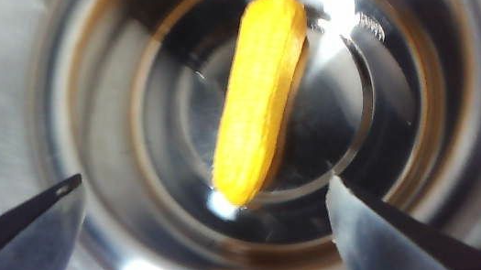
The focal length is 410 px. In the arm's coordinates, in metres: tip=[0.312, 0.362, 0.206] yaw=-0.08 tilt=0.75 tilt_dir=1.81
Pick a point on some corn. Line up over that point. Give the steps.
Corn: pixel (259, 98)
Going straight down, the gripper lands at: (266, 215)
Offset right in the image: about 0.004 m
Offset up in the image: about 0.062 m
Image right, in the arm's axes = (cos(yaw), sin(yaw)) = (cos(-0.08), sin(-0.08)) = (0.997, -0.080)
Image up, in the arm's axes = (-sin(yaw), cos(yaw)) = (0.080, 0.997)
Move = offset right * image right + offset up * image up = 0.004 * (0.997, -0.080) + 0.062 * (0.080, 0.997) = (0.009, 0.061) m
Target = tip + move = (0.312, 0.362) + (0.009, 0.061) = (0.321, 0.423) m
Distance to move = sqrt(0.009^2 + 0.061^2) = 0.062 m
Lined up before moving (within 0.02 m)? 0.062 >= 0.02, so no
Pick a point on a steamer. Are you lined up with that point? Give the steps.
Steamer: pixel (89, 115)
Going straight down, the gripper lands at: (266, 215)
Offset right in the image: about -0.093 m
Offset up in the image: about 0.053 m
Image right, in the arm's axes = (cos(yaw), sin(yaw)) = (cos(-0.08), sin(-0.08)) = (0.997, -0.080)
Image up, in the arm's axes = (-sin(yaw), cos(yaw)) = (0.080, 0.997)
Move = offset right * image right + offset up * image up = -0.093 * (0.997, -0.080) + 0.053 * (0.080, 0.997) = (-0.088, 0.060) m
Target = tip + move = (0.312, 0.362) + (-0.088, 0.060) = (0.224, 0.422) m
Distance to move = sqrt((-0.088)^2 + 0.060^2) = 0.107 m
Lined up (within 0.02 m)? 0.107 >= 0.02, so no
